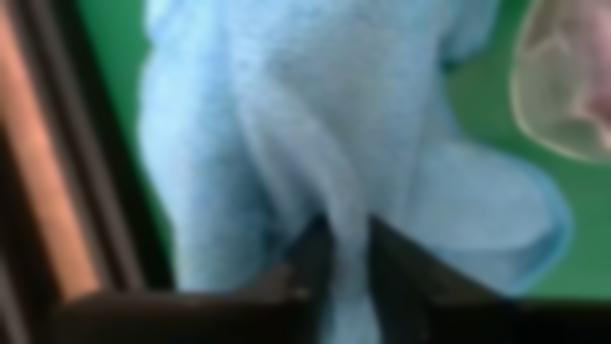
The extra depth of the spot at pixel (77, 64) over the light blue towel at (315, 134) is 4 cm.
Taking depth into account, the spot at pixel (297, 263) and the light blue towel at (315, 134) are 4 cm apart.
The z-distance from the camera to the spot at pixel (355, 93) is 9 cm.
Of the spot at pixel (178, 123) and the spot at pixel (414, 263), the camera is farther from the spot at pixel (178, 123).
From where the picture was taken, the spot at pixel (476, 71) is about 13 cm away.
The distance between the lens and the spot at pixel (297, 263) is 7 cm.
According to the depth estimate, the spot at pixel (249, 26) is 9 cm from the camera.
